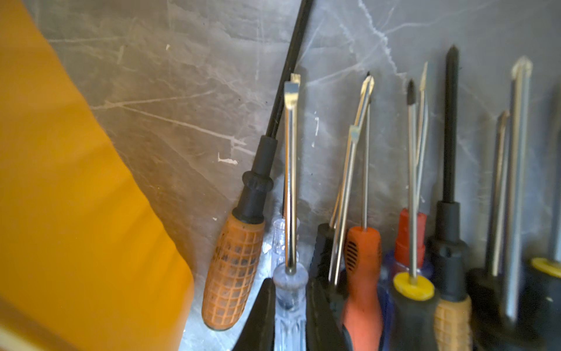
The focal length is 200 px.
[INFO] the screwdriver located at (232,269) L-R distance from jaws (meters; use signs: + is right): -0.028
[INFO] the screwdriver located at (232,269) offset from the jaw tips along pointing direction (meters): 0.009
